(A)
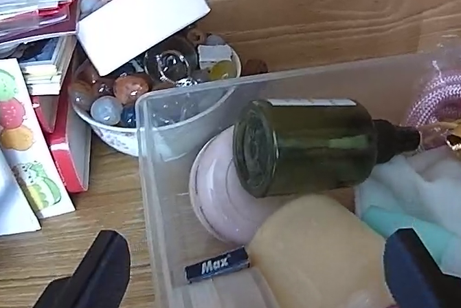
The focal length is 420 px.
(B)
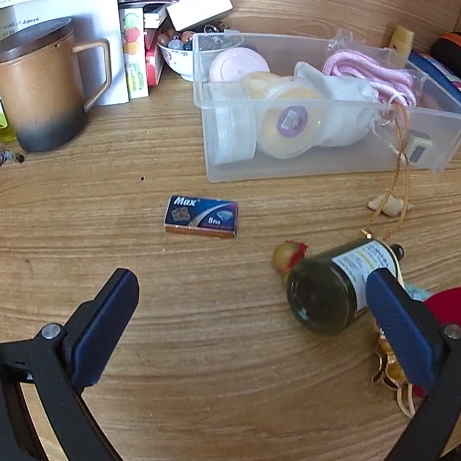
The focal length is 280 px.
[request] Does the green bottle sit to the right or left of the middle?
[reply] Right.
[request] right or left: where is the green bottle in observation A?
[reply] Right.
